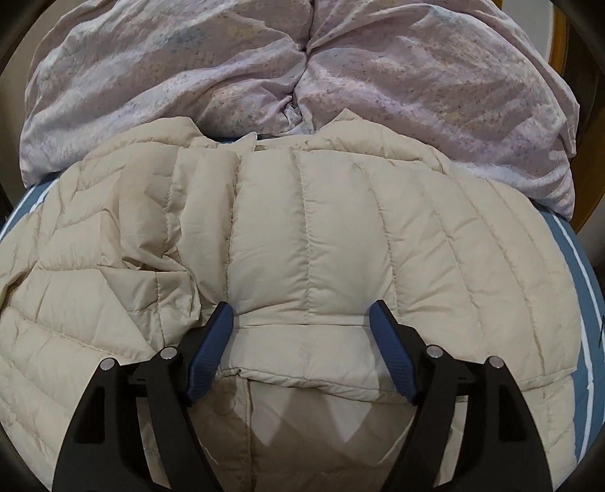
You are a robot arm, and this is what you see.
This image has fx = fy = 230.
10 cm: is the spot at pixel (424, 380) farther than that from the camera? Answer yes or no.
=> no
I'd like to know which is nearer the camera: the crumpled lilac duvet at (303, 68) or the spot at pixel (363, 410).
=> the spot at pixel (363, 410)
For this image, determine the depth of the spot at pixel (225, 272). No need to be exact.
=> 11 cm
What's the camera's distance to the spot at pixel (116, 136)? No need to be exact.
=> 18 cm
